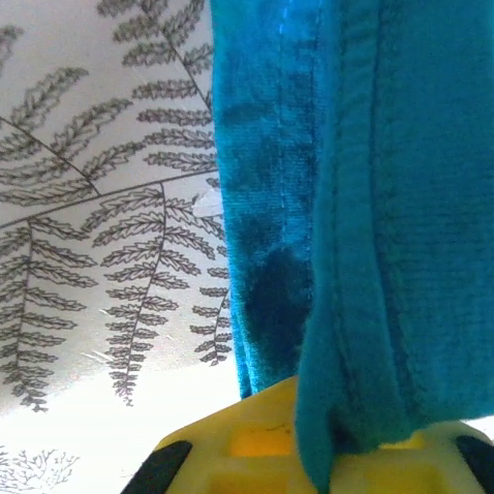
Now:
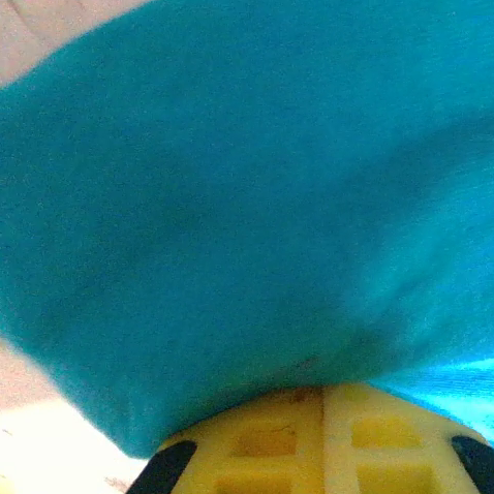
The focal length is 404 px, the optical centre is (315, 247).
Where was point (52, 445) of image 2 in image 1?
out of view
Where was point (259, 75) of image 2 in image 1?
out of view
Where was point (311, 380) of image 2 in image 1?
moved
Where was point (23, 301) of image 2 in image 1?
out of view
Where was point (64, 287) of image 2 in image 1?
out of view
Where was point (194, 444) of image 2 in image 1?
on the gripper
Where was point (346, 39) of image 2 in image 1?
out of view
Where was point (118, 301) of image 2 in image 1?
out of view
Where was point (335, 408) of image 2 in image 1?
moved
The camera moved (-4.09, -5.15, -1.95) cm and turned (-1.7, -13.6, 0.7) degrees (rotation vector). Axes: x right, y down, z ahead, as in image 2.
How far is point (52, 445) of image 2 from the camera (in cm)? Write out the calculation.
Match in image 1: out of view, so can't triangulate
Depth: about 8.9 cm
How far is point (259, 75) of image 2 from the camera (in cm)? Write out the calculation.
Match in image 1: out of view, so can't triangulate
Depth: about 6.4 cm
